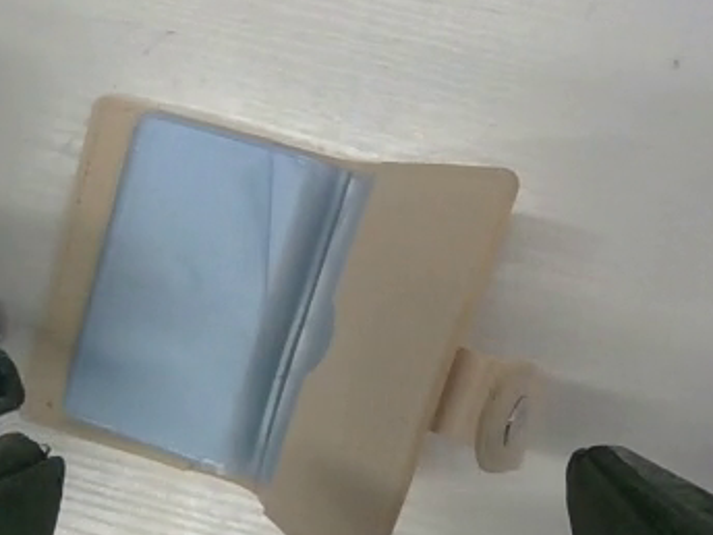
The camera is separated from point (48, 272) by twenty-eight centimetres.
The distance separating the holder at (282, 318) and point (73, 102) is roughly ten centimetres.
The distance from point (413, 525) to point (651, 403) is eight centimetres.
